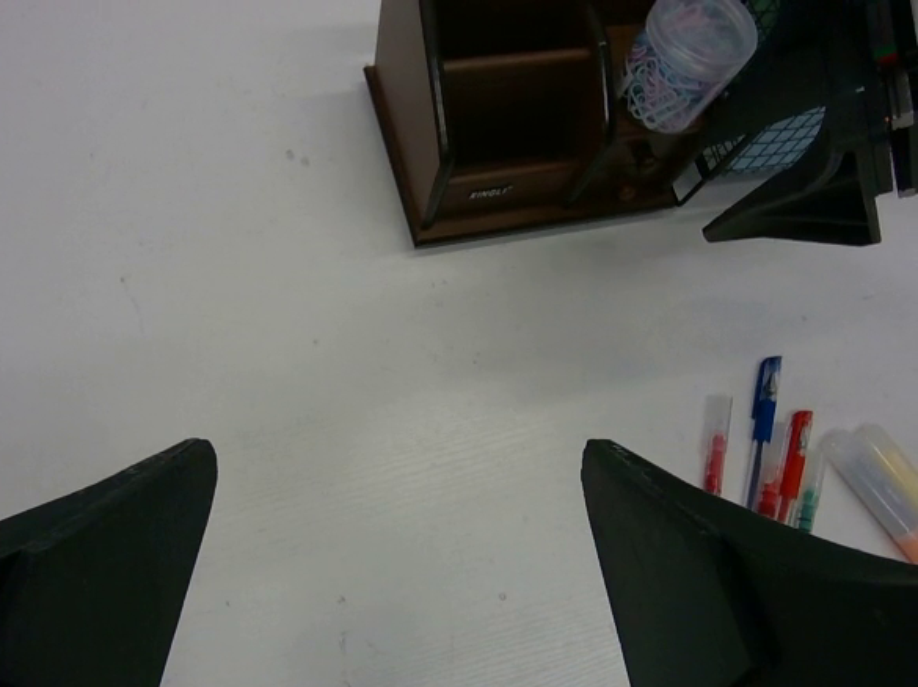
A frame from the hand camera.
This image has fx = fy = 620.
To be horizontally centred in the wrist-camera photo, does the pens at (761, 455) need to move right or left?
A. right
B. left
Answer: B
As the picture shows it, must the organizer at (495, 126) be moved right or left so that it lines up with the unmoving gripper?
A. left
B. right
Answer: A
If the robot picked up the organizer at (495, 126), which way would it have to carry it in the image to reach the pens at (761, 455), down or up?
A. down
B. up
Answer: A
